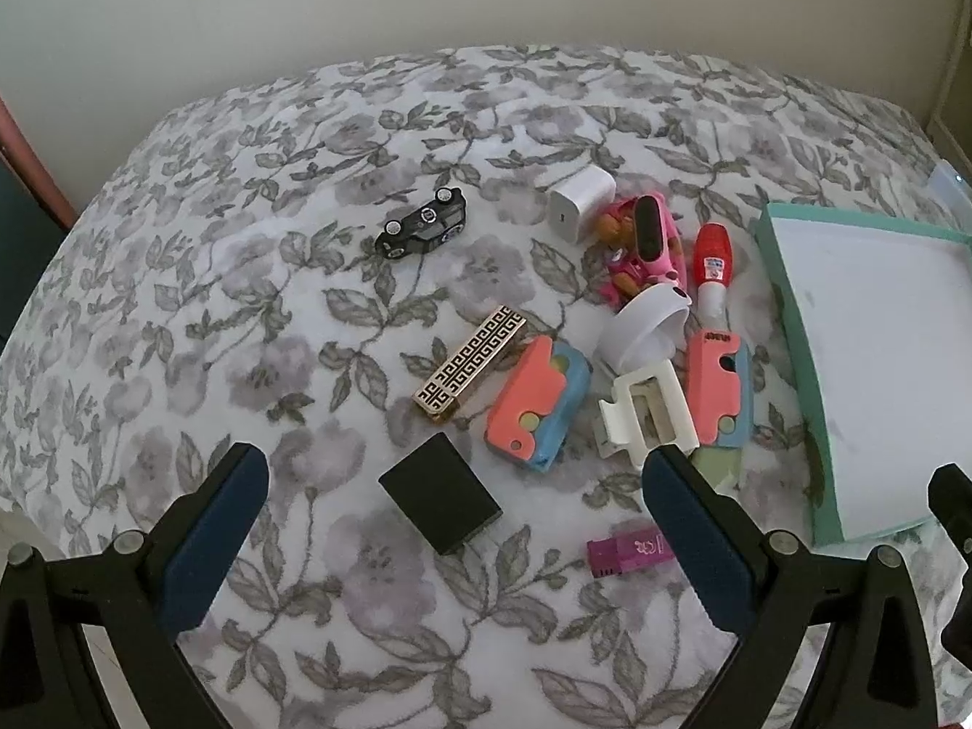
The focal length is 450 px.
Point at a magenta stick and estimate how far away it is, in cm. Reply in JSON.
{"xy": [629, 552], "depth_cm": 18.6}
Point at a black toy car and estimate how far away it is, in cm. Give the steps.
Position in the image: (423, 232)
Edges: (381, 255), (465, 200)
Span in the image = √((465 − 381)² + (255 − 200)²) = 100 px
Actual span ≈ 7.1 cm
Depth = focal length × actual span / span in the image = 450 × 7.1 / 100 = 31.9 cm
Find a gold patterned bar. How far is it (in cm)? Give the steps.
Position in the image: (472, 363)
Edges: (425, 412), (519, 314)
Span in the image = √((519 − 425)² + (412 − 314)²) = 136 px
Actual span ≈ 8.1 cm
Depth = focal length × actual span / span in the image = 450 × 8.1 / 136 = 26.8 cm
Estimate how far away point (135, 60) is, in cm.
61.5
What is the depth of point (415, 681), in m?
0.175
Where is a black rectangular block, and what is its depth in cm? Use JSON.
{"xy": [440, 494], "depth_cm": 20.6}
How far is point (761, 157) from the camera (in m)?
0.318
